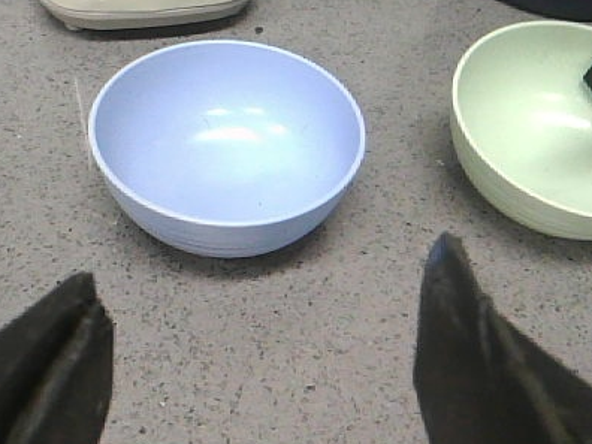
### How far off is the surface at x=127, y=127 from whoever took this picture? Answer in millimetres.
approximately 373 millimetres

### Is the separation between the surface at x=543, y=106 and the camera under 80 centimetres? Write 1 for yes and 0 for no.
1

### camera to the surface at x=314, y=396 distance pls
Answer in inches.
approximately 12.8 inches

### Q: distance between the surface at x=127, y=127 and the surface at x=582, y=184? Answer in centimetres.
approximately 25.4 centimetres

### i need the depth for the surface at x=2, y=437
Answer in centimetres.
approximately 8.0 centimetres

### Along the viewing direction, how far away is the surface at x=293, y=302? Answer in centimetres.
approximately 35.6 centimetres

